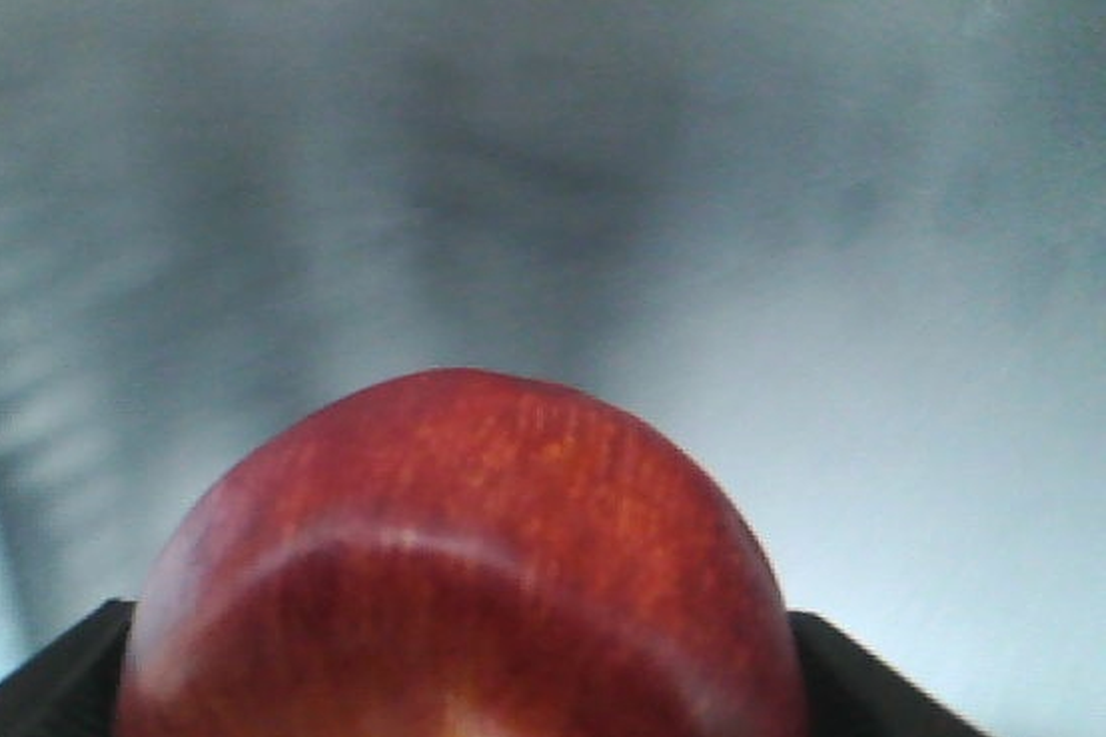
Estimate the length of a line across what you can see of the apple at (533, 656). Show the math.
Physical size ≈ 6.5 cm
Opposite edges: (126, 656), (795, 656)
Apparent size = 795 - 126 = 669 px
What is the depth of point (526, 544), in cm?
8.5
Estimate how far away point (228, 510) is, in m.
0.095
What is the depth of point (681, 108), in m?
0.282
